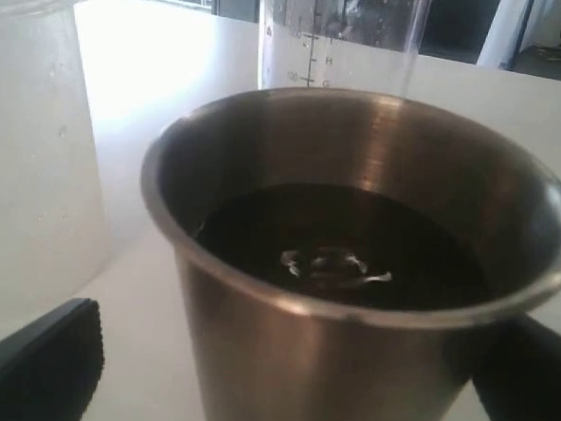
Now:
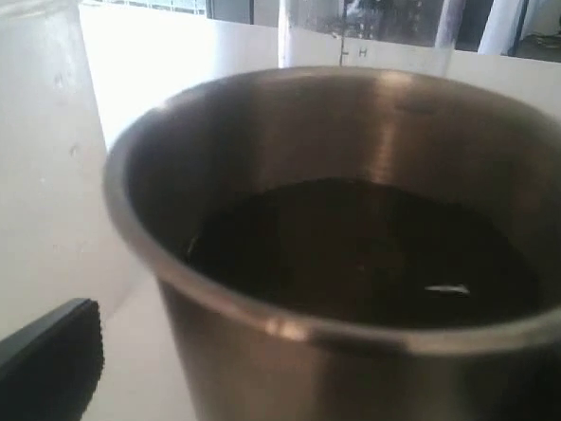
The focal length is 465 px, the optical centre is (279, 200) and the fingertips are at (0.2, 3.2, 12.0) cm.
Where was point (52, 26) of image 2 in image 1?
[49, 23]
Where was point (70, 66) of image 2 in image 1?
[64, 58]
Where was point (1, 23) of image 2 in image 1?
[4, 19]
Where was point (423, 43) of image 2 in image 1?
[392, 52]
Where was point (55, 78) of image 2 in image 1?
[49, 68]
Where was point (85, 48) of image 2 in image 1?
[79, 43]
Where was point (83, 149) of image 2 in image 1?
[72, 131]
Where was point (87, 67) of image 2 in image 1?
[79, 59]
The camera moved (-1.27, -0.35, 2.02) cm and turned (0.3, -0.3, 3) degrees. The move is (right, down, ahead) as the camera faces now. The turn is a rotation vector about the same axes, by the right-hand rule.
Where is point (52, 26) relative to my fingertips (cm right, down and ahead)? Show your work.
Match in image 1: (49, 23)
Lens distortion: small
Corrected for the turn = (49, 23) rotated by (-0.3, 0.3, -3) degrees = (44, 38)
Parallax in y = 38 − 26 = 12 px
Pixels from centre = 38 − 200 = -162 px
Depth = (focal length × move down − pixels from centre × move ahead) / parallax = (465 × (-0.35) − (-162) × 2.02) / 12 = (-162.75 − (-327.24)) / 12 = 164.49 / 12 = 13.7 cm
Right of the camera = (x − centre x) × depth / focal length = (52 − 279) × 13.7 / 465 = -6.7 cm
Down from the camera = (y − centre y) × depth / focal length = (26 − 200) × 13.7 / 465 = -5.1 cm
From the fingertips = (right, down, depth) − fingertips = (-6.7, -5.1, 13.7) − (0.2, 3.2, 12.0) = (-6.9, -8.3, 1.7) cm
Between the fingers? no
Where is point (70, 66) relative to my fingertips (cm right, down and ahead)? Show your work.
Match in image 1: (64, 58)
Lens distortion: small, but the shift is too small to rely on once the turn is undone
Depth by eye ≈ 15.5 cm
Right of the camera = (x − centre x) × depth / focal length = (70 − 279) × 15.5 / 465 = -7.0 cm
Down from the camera = (y − centre y) × depth / focal length = (66 − 200) × 15.5 / 465 = -4.5 cm
From the fingertips = (right, down, depth) − fingertips = (-7.0, -4.5, 15.5) − (0.2, 3.2, 12.0) = (-7.2, -7.7, 3.5) cm
Between the fingers? no
